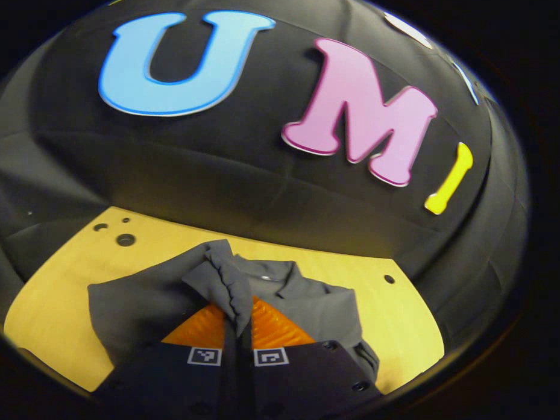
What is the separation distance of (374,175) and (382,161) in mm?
42

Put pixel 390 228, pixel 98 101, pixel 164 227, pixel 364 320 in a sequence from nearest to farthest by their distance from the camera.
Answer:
pixel 98 101 → pixel 364 320 → pixel 164 227 → pixel 390 228

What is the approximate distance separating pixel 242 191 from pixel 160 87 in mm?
302

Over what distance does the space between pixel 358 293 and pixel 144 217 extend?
0.68 m

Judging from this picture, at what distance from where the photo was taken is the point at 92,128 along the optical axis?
0.765ft

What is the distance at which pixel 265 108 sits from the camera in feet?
0.97

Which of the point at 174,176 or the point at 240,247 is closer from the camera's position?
the point at 174,176

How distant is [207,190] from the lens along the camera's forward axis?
0.40 meters

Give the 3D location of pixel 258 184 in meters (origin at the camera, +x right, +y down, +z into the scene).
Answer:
(-0.045, -0.062, 0.404)

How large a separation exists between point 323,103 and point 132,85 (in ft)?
1.17

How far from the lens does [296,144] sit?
0.35 m

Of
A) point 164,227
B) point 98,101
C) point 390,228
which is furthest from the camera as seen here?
point 390,228

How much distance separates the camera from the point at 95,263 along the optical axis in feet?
0.87

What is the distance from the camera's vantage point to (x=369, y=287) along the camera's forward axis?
0.52m

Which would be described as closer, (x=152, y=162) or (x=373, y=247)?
(x=152, y=162)

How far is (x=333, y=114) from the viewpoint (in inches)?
12.30

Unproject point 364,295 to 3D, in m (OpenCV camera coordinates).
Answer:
(0.260, 0.274, 0.476)

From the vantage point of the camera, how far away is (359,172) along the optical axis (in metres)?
0.40

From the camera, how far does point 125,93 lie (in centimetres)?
20.7

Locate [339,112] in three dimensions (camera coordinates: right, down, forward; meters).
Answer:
(0.121, -0.204, 0.310)

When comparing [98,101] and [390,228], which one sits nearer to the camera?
[98,101]

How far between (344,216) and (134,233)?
1.855 ft

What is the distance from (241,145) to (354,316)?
19.21 inches
